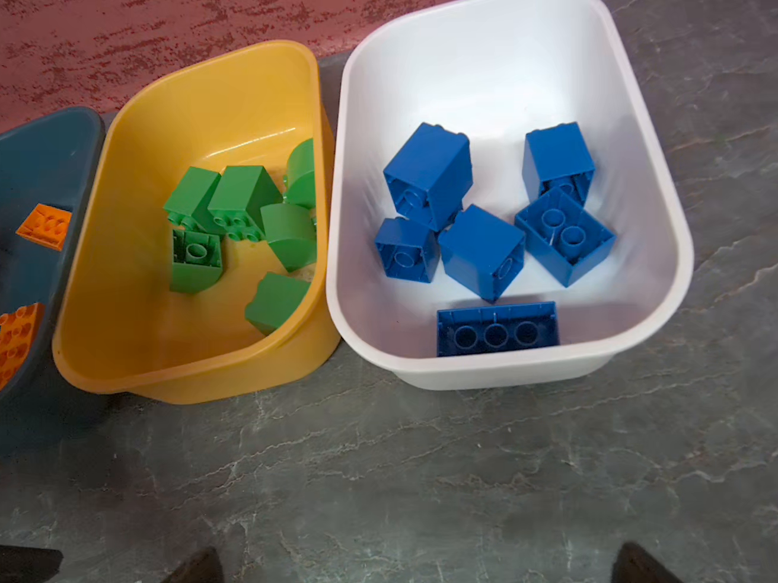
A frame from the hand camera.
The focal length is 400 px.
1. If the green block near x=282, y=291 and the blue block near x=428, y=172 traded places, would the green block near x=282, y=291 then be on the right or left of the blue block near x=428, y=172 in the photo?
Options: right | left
right
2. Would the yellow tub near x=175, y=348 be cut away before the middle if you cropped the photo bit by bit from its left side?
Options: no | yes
yes
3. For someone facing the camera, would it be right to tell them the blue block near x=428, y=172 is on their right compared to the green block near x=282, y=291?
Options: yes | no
no
